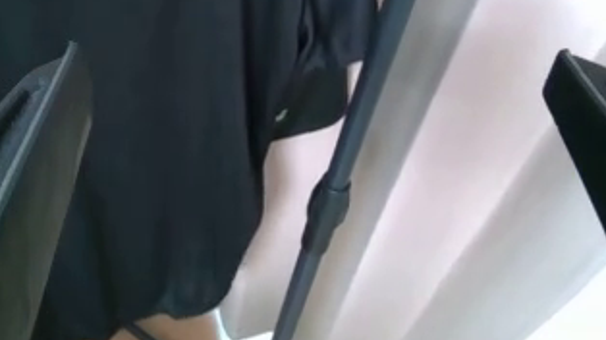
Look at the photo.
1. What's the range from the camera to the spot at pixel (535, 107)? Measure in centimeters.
61.2cm
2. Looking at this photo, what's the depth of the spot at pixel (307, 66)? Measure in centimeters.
65.2cm
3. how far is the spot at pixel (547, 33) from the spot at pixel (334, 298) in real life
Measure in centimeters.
62.6cm
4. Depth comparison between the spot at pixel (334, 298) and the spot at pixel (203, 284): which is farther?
The spot at pixel (334, 298)
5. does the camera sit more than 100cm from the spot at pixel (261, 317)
Yes
